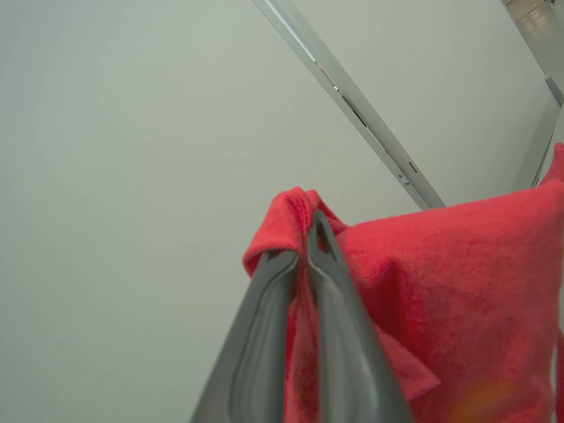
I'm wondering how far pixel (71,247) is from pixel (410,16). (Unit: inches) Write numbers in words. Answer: thirty-eight inches
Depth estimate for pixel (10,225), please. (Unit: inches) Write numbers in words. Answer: fifteen inches
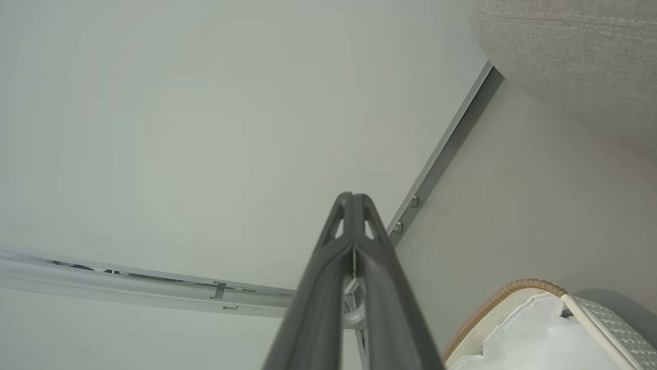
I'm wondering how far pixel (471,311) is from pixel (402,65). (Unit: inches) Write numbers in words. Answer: twenty-one inches
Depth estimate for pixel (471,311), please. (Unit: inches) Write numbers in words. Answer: twenty-three inches
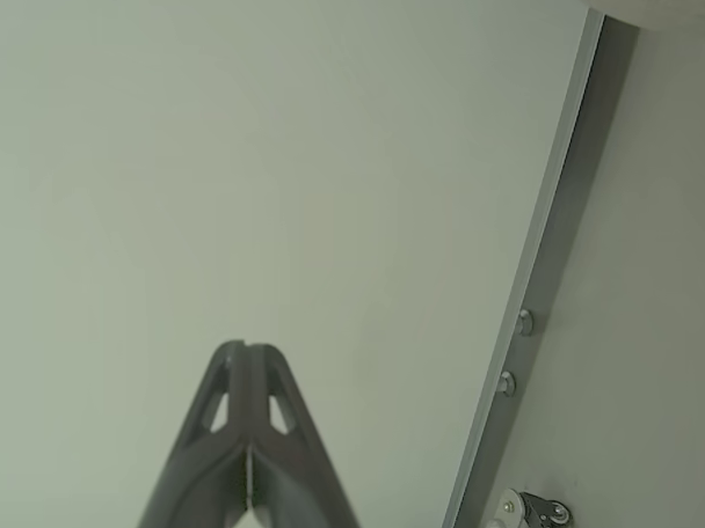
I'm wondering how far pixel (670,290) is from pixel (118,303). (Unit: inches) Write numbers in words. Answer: twenty-three inches
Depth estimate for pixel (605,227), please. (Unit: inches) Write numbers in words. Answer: twenty-nine inches
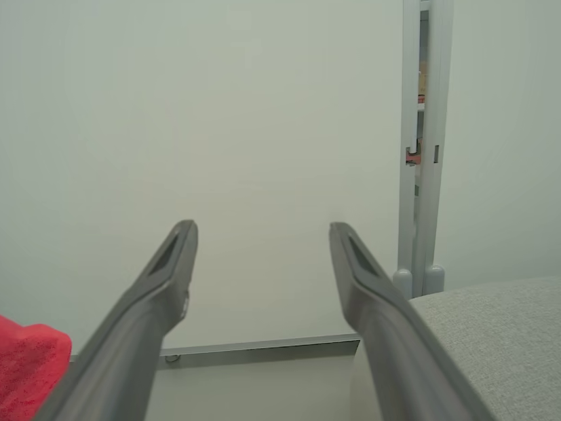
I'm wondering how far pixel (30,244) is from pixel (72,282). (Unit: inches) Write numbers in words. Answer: five inches
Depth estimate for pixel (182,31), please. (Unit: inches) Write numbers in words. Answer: twenty-two inches
